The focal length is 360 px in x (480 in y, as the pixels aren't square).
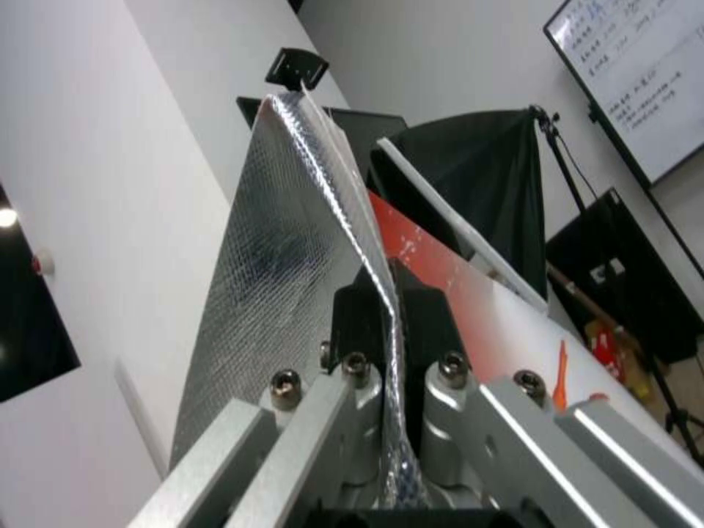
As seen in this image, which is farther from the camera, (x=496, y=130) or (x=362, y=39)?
(x=362, y=39)

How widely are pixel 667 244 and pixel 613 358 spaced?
0.595 m

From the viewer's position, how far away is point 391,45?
2.835 metres

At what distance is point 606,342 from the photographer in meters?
2.219

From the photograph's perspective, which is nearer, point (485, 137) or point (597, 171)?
point (485, 137)

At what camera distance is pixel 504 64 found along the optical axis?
2397 mm

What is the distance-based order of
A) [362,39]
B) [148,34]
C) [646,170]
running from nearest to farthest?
[148,34] < [646,170] < [362,39]

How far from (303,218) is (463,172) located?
107.5cm

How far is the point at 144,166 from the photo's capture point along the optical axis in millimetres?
1100

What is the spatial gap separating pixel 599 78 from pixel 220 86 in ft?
6.685

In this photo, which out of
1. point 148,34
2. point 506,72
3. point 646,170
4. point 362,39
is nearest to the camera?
point 148,34

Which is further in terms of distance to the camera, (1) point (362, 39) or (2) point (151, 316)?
(1) point (362, 39)

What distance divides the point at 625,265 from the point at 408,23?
6.425 ft

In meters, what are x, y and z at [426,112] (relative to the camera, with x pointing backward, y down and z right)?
(-2.763, -0.894, 0.570)

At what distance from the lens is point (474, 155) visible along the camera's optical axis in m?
1.161

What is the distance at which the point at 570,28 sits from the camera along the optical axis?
202.5 centimetres

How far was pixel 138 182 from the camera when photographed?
1132 millimetres

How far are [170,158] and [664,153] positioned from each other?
233.4cm

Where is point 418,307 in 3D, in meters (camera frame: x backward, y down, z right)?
(-0.116, 0.010, 0.021)

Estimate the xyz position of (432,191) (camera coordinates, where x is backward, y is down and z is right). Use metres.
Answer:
(-1.109, -0.172, 0.247)

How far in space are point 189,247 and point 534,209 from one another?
1.088 m

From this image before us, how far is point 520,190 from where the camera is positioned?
1.158 meters

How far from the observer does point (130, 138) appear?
3.660 feet
